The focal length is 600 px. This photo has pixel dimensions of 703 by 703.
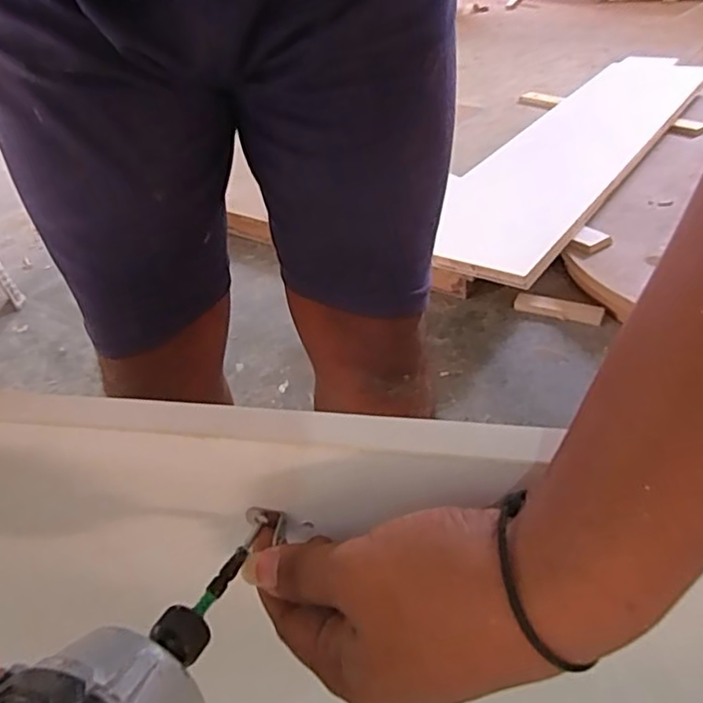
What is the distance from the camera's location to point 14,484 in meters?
0.280

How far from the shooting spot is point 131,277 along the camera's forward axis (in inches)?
16.73

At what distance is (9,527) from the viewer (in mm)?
314

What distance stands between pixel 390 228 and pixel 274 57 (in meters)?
0.135

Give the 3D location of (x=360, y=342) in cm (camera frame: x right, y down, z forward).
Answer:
(0.7, -0.7, 48.1)

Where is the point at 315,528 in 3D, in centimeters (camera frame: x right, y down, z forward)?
(-1.5, 7.5, 25.4)

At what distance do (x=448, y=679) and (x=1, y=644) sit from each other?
0.334m

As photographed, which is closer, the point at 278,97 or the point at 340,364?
the point at 278,97

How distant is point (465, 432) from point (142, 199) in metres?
0.303

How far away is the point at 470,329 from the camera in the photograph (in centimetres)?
123.5

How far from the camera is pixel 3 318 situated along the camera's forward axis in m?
1.418

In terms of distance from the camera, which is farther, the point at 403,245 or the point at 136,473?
the point at 403,245

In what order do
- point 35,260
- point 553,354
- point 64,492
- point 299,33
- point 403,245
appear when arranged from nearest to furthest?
point 64,492
point 299,33
point 403,245
point 553,354
point 35,260

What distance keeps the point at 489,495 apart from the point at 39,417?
7.21 inches

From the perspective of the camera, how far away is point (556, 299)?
1244 millimetres

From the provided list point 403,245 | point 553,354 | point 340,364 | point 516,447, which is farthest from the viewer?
point 553,354

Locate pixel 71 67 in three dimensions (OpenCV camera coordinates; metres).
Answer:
(-0.178, -0.181, 0.381)

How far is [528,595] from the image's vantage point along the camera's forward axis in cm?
16.0

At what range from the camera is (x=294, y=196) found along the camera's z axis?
0.435 metres

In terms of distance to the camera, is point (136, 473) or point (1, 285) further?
point (1, 285)

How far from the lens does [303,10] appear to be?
0.372m

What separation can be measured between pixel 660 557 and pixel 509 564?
3.8 centimetres

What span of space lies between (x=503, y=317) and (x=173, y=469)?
1.080 metres
